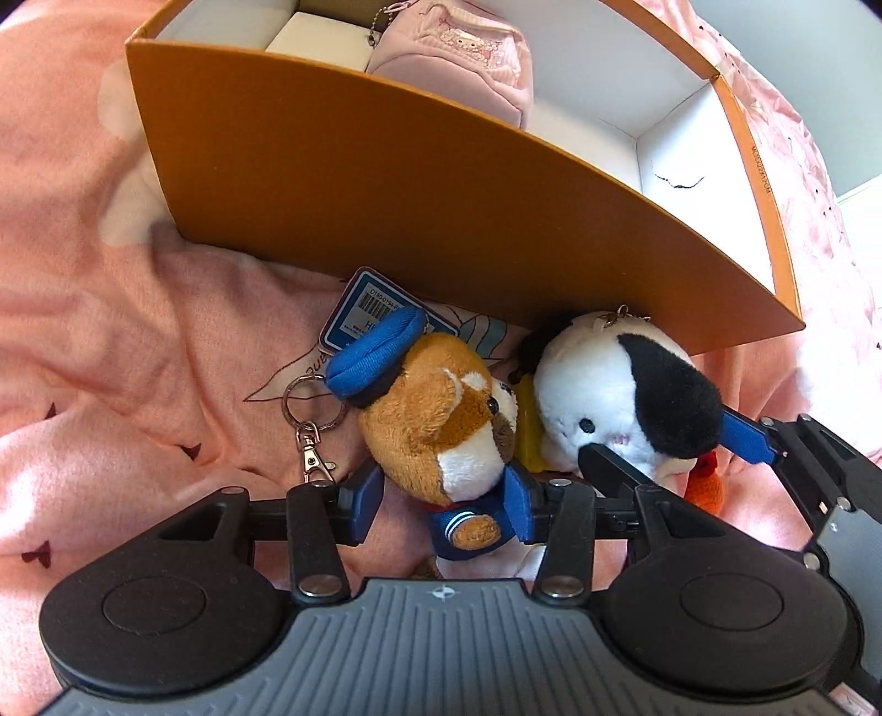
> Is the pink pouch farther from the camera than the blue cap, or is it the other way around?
Of the two, the pink pouch and the blue cap, the farther is the pink pouch.
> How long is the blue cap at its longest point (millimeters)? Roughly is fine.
The longest visible dimension of the blue cap is 42 mm.
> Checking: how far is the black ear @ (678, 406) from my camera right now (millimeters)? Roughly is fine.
The distance from the camera to the black ear @ (678, 406) is 129 mm.
